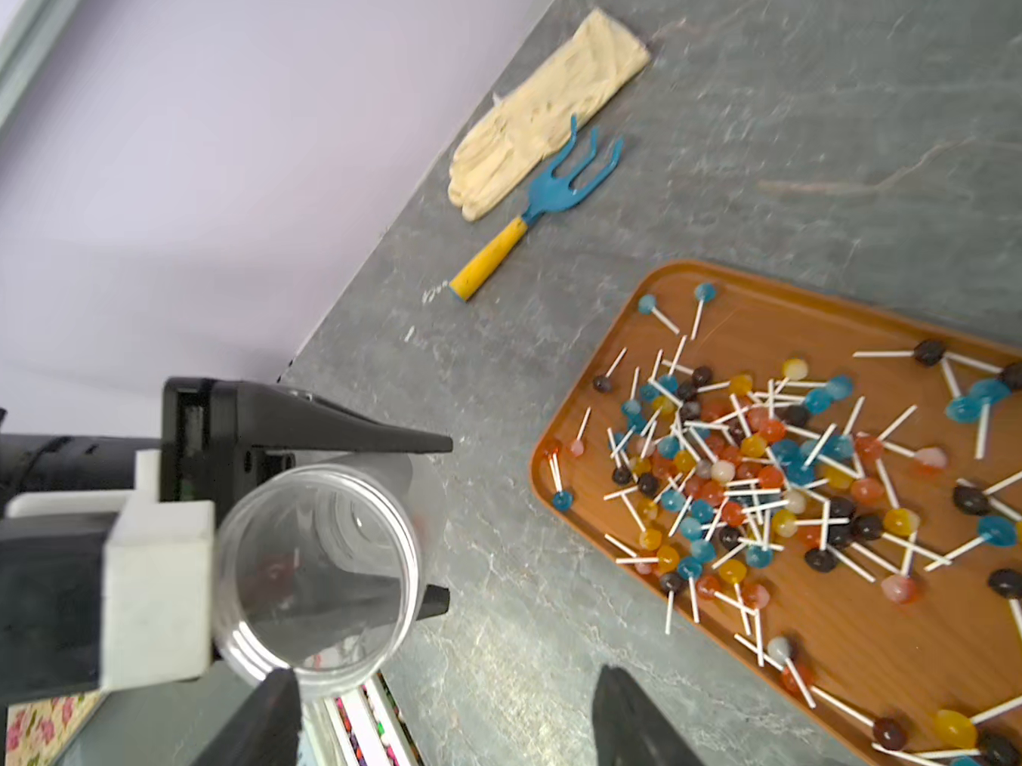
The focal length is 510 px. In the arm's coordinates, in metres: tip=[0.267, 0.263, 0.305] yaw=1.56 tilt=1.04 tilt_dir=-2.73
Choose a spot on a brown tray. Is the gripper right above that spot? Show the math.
Brown tray: pixel (890, 702)
Going straight down, the gripper lands at: (714, 684)
Gap right in the picture ≈ 0.084 m
Gap up in the picture ≈ -0.007 m
Picture right, in the arm's axes = (cos(yaw), sin(yaw)) = (cos(1.56), sin(1.56)) = (0.011, 1.000)
Picture up, in the arm's axes = (-sin(yaw), cos(yaw)) = (-1.000, 0.011)
Move = gap right · picture right + gap up · picture up = 0.084 · (0.011, 1.000) + (-0.007) · (-1.000, 0.011) = (0.008, 0.084) m
New position = tip + move = (0.267, 0.263) + (0.008, 0.084) = (0.275, 0.347) m
Distance to move = √(0.008² + 0.084²) = 0.084 m
Lined up (within 0.02 m)? 0.084 ≥ 0.02, so no
